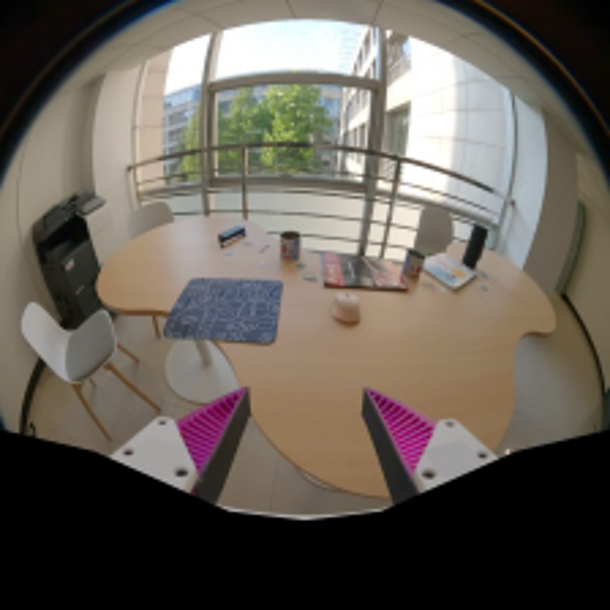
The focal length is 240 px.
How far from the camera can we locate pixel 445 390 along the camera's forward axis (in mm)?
431

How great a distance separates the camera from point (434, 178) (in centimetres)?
168.3

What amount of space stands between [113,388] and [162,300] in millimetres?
1070

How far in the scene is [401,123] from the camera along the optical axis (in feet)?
4.856

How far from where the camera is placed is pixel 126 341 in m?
1.391

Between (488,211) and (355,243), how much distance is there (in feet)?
5.020

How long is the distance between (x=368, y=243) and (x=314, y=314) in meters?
1.748

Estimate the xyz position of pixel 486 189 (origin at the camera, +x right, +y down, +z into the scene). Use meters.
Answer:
(1.757, -1.118, 1.580)

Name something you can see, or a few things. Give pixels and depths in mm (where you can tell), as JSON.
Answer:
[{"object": "dark blue patterned mouse mat", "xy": [224, 309], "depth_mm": 603}, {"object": "round wooden table", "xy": [300, 368], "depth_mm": 476}, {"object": "black printer", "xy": [69, 251]}, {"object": "laptop", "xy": [368, 270], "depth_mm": 790}]

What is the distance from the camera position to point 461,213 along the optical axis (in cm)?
185.8

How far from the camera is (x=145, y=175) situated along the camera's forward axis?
183.8 cm

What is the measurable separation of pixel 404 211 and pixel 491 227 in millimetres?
1091

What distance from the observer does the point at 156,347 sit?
4.579 ft

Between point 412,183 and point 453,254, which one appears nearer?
point 453,254

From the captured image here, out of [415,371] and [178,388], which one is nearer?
[415,371]

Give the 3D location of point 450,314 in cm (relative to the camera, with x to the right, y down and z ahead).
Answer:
(44.8, 3.2, 63.8)

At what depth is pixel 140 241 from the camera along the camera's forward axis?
971 mm

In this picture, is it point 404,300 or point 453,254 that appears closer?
point 404,300
